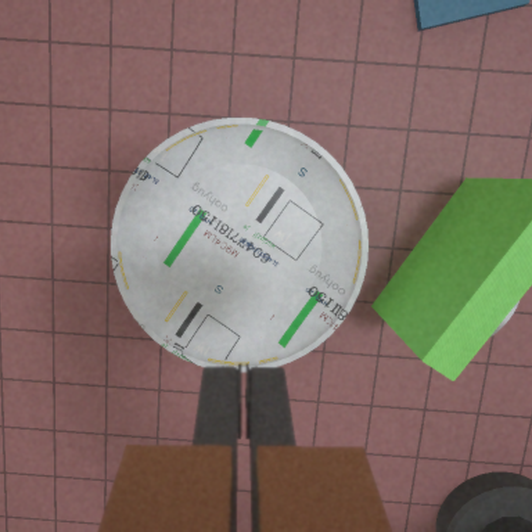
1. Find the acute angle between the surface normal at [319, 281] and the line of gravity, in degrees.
11
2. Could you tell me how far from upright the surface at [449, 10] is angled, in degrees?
90
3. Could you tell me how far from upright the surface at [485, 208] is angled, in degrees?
0
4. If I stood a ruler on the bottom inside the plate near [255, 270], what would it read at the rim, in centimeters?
1.4
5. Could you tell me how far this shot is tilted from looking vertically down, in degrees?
11
